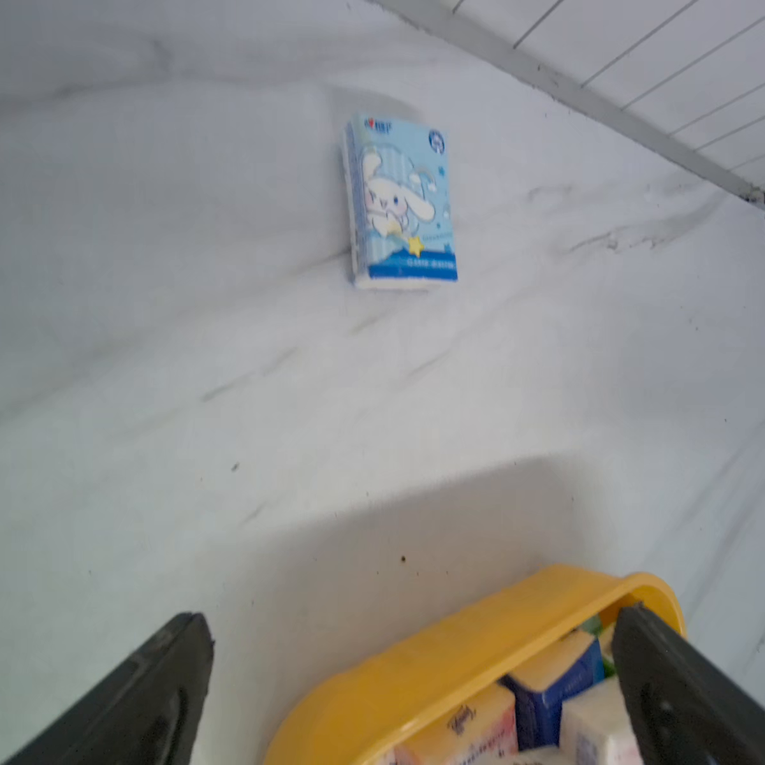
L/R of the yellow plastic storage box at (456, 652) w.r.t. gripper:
right
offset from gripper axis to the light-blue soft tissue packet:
0.1 cm to the right, 6.9 cm up
